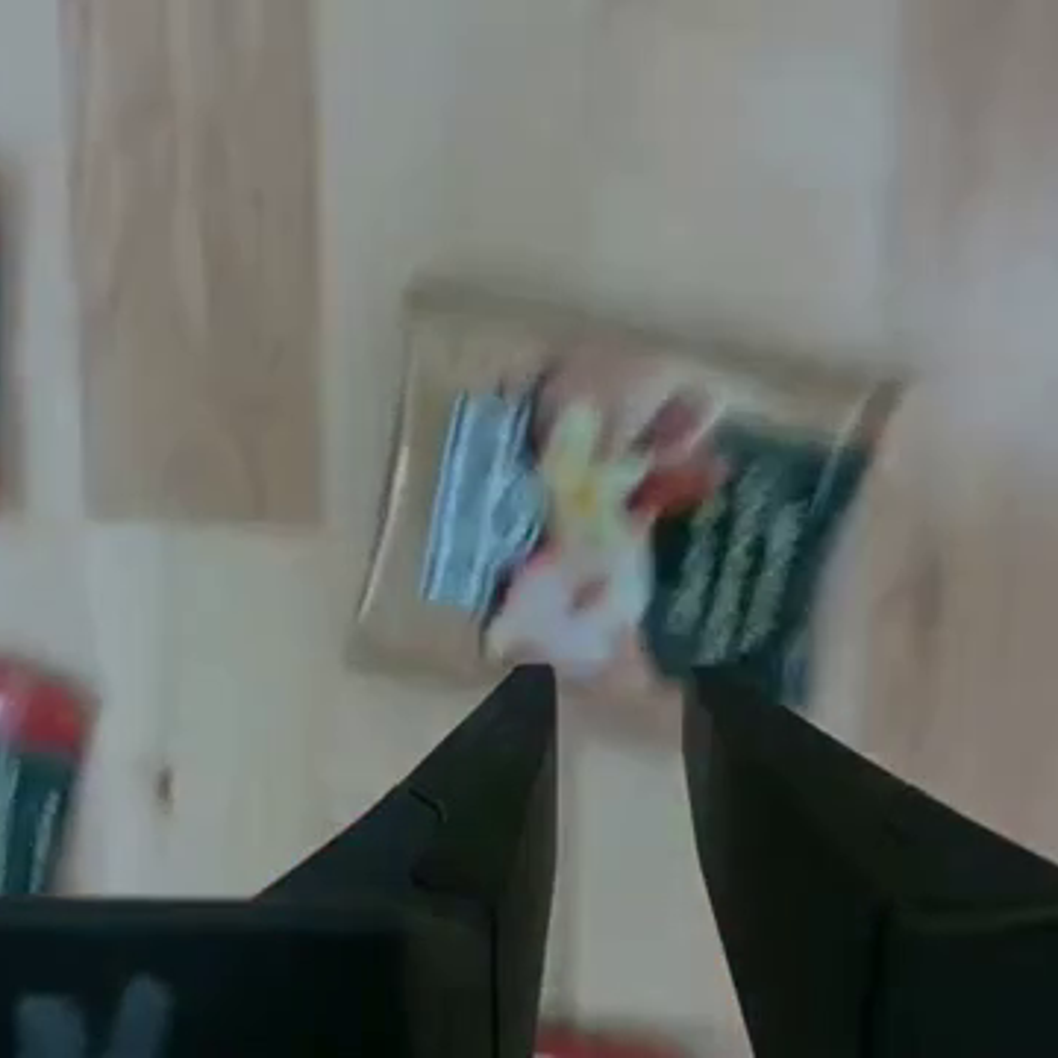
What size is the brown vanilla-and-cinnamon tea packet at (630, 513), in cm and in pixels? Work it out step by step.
Physical size: about 7.1 cm
Endpoints: (391, 474), (832, 546)
Apparent size = sqrt((832 - 391)^2 + (546 - 474)^2) = 447 px
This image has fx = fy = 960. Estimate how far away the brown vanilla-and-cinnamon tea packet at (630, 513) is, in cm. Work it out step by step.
Depth = focal length * physical size / apparent size = 960 * 7.1 / 447 = 15.2 cm
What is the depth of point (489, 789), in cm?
7.4
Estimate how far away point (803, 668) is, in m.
0.15
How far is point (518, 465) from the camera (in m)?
0.15
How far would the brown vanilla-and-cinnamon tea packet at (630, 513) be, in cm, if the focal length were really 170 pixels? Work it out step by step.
Depth = focal length * physical size / apparent size = 170 * 7.1 / 447 = 2.7 cm
